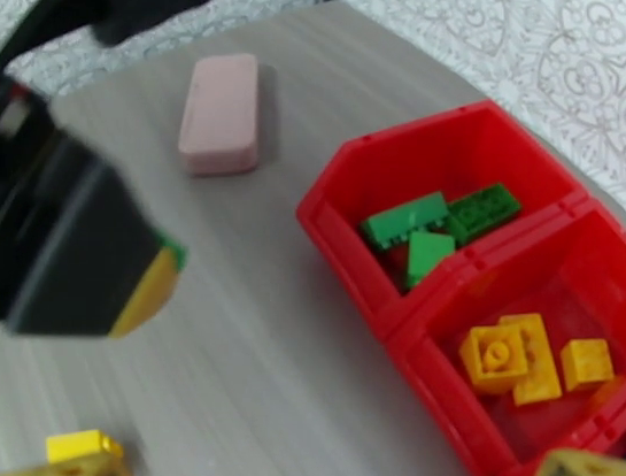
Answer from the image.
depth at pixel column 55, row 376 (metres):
0.296
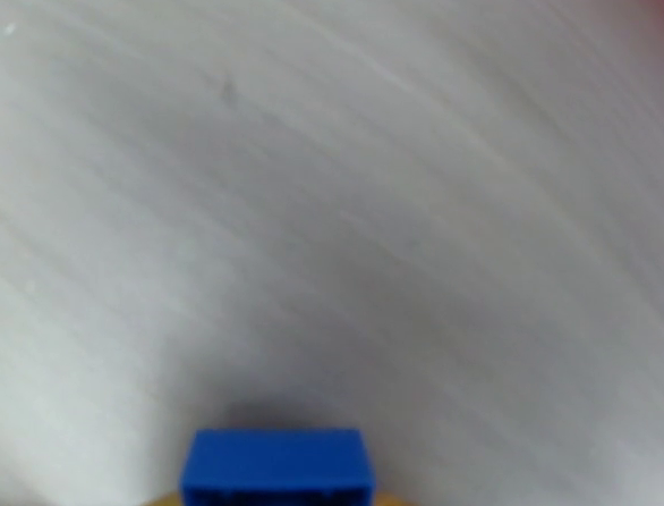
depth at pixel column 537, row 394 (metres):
0.092
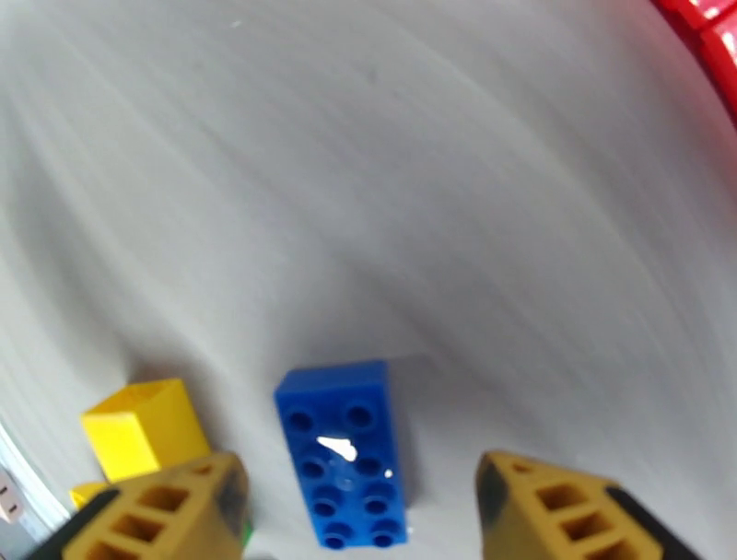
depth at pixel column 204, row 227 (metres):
0.116
